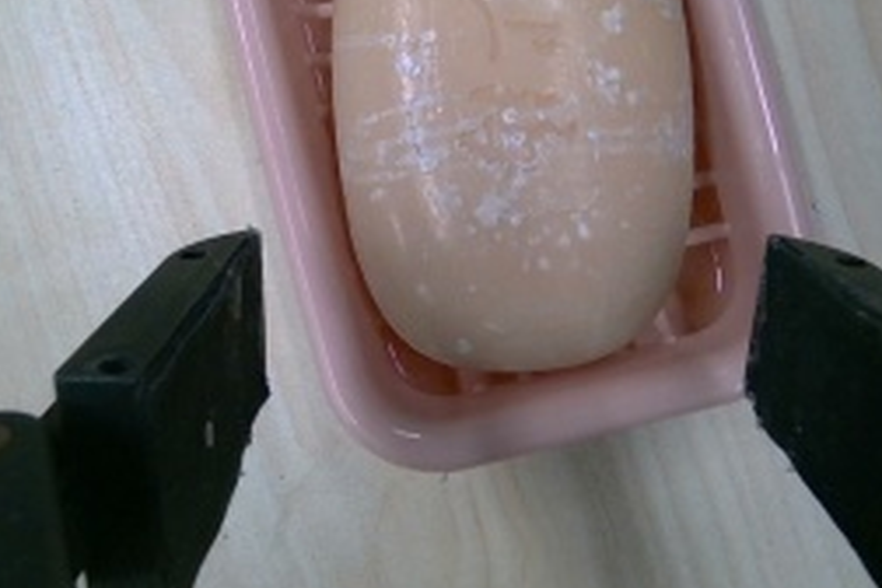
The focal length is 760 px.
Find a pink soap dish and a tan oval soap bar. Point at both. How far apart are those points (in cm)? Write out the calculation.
Pink soap dish: pixel (442, 418), depth: about 12.6 cm
Tan oval soap bar: pixel (512, 75), depth: about 11.5 cm
Gap across the image: about 5.6 cm
Depth gap = 12.6 - 11.5 = 1.1 cm
Total distance = sqrt(gap across the image^2 + depth gap^2) = sqrt(5.6^2 + 1.1^2) = 5.7 cm
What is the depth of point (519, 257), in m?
0.115
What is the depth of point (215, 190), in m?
0.162
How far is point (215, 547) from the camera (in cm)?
16.0
